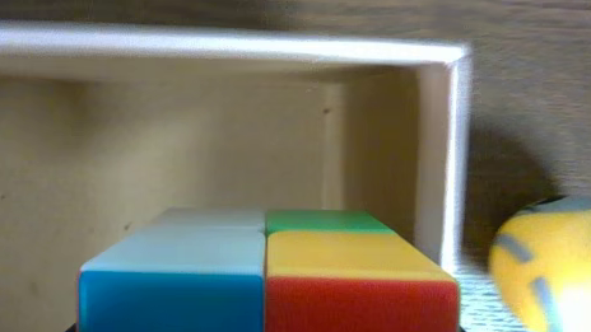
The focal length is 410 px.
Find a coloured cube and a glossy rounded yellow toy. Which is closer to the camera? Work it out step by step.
Coloured cube: pixel (361, 297), depth: about 5.9 cm
Glossy rounded yellow toy: pixel (578, 248), depth: about 13.9 cm
Comparison: 5.9 < 13.9
Answer: coloured cube
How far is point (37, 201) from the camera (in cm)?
17.8
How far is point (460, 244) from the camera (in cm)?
18.7
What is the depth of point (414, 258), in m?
0.068
